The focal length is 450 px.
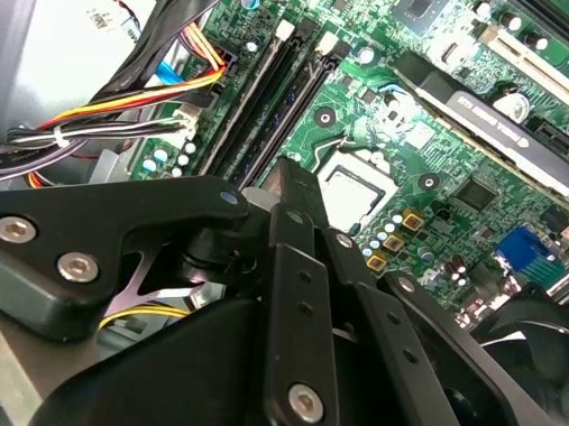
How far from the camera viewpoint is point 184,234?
0.351 feet

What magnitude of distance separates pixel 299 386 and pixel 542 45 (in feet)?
0.738

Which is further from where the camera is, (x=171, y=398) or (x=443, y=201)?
(x=443, y=201)

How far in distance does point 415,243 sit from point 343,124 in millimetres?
95

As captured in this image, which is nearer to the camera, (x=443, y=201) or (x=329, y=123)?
(x=329, y=123)

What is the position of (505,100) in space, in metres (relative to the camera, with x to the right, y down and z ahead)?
(0.116, -0.059, 0.239)

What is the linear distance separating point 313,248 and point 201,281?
0.100 ft

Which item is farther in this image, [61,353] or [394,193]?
[394,193]

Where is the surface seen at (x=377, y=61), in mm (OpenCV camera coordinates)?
(48, -80, 235)

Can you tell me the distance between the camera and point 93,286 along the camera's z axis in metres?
0.070

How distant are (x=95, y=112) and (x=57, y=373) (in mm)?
154

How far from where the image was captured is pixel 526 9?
215 millimetres

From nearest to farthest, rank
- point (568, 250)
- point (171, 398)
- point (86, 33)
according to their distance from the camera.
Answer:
point (171, 398) < point (86, 33) < point (568, 250)

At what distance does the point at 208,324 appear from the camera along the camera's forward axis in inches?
3.16

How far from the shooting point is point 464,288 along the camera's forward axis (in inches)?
12.24

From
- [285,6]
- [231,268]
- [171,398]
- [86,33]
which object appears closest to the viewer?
[171,398]

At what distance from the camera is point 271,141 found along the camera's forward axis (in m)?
0.249

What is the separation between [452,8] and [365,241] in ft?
0.457

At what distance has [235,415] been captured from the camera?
66 mm

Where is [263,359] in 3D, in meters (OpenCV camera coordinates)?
(-0.003, 0.023, 0.070)

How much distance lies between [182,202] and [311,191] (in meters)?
0.061

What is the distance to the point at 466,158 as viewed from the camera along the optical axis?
26.4 centimetres

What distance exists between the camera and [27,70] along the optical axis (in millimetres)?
254
